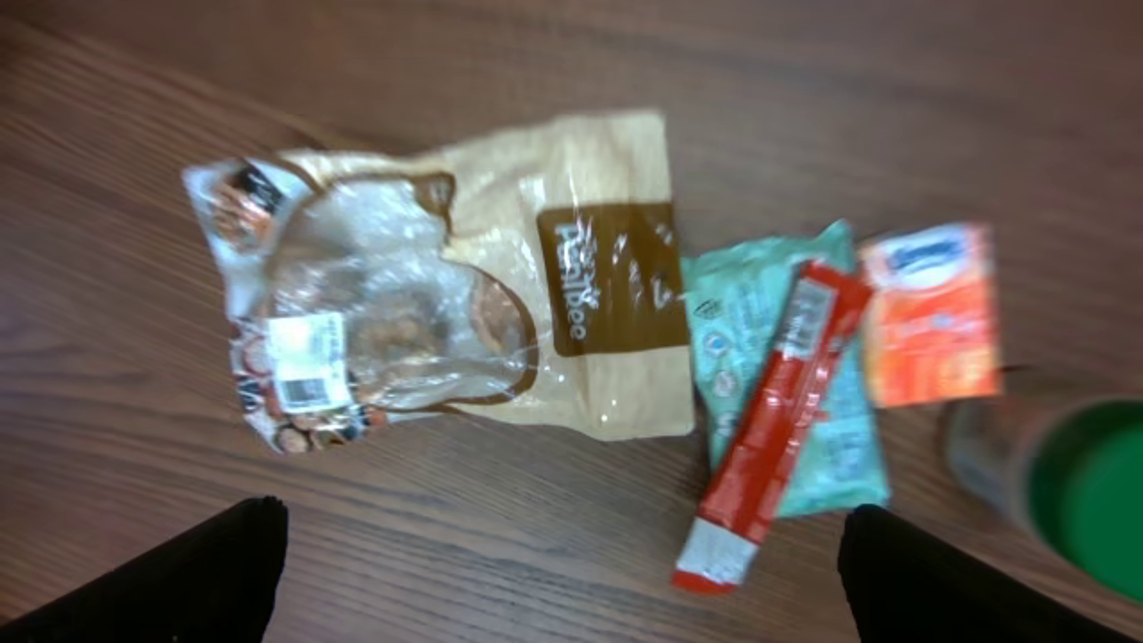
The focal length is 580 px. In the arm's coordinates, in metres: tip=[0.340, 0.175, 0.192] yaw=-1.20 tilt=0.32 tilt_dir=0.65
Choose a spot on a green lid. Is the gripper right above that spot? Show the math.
Green lid: at (1084, 481)
Spot straight below the gripper: (604, 350)
Offset right in the image ≈ 0.165 m
Offset up in the image ≈ -0.031 m
Image right, in the arm's axes = (cos(yaw), sin(yaw)) = (cos(-1.20), sin(-1.20)) = (0.362, -0.932)
Image up, in the arm's axes = (-sin(yaw), cos(yaw)) = (0.932, 0.362)
Move = offset right * image right + offset up * image up = 0.165 * (0.362, -0.932) + (-0.031) * (0.932, 0.362) = (0.031, -0.165) m
Target = tip + move = (0.340, 0.175) + (0.031, -0.165) = (0.371, 0.010) m
Length of the move = sqrt(0.031^2 + (-0.165)^2) = 0.168 m
Lined up (within 0.02 m)? 0.168 >= 0.02, so no
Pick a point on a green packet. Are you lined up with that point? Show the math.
Green packet: at (740, 277)
Spot straight below the gripper: (604, 350)
Offset right in the image ≈ 0.062 m
Offset up in the image ≈ 0.034 m
Image right, in the arm's axes = (cos(yaw), sin(yaw)) = (cos(-1.20), sin(-1.20)) = (0.362, -0.932)
Image up, in the arm's axes = (-sin(yaw), cos(yaw)) = (0.932, 0.362)
Move = offset right * image right + offset up * image up = 0.062 * (0.362, -0.932) + 0.034 * (0.932, 0.362) = (0.054, -0.045) m
Target = tip + move = (0.340, 0.175) + (0.054, -0.045) = (0.394, 0.130) m
Length of the move = sqrt(0.054^2 + (-0.045)^2) = 0.070 m
Lined up (within 0.02 m)? 0.070 >= 0.02, so no
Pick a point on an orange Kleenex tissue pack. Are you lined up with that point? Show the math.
Orange Kleenex tissue pack: at (931, 322)
Spot straight below the gripper: (604, 350)
Offset right in the image ≈ 0.141 m
Offset up in the image ≈ 0.016 m
Image right, in the arm's axes = (cos(yaw), sin(yaw)) = (cos(-1.20), sin(-1.20)) = (0.362, -0.932)
Image up, in the arm's axes = (-sin(yaw), cos(yaw)) = (0.932, 0.362)
Move = offset right * image right + offset up * image up = 0.141 * (0.362, -0.932) + 0.016 * (0.932, 0.362) = (0.066, -0.126) m
Target = tip + move = (0.340, 0.175) + (0.066, -0.126) = (0.406, 0.049) m
Length of the move = sqrt(0.066^2 + (-0.126)^2) = 0.142 m
Lined up (within 0.02 m)? 0.142 >= 0.02, so no
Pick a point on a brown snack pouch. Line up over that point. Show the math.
Brown snack pouch: at (454, 283)
Spot straight below the gripper: (604, 350)
Offset right in the image ≈ -0.071 m
Offset up in the image ≈ 0.031 m
Image right, in the arm's axes = (cos(yaw), sin(yaw)) = (cos(-1.20), sin(-1.20)) = (0.362, -0.932)
Image up, in the arm's axes = (-sin(yaw), cos(yaw)) = (0.932, 0.362)
Move = offset right * image right + offset up * image up = -0.071 * (0.362, -0.932) + 0.031 * (0.932, 0.362) = (0.003, 0.077) m
Target = tip + move = (0.340, 0.175) + (0.003, 0.077) = (0.343, 0.252) m
Length of the move = sqrt(0.003^2 + 0.077^2) = 0.077 m
Already lined up (within 0.02 m)? 0.077 >= 0.02, so no
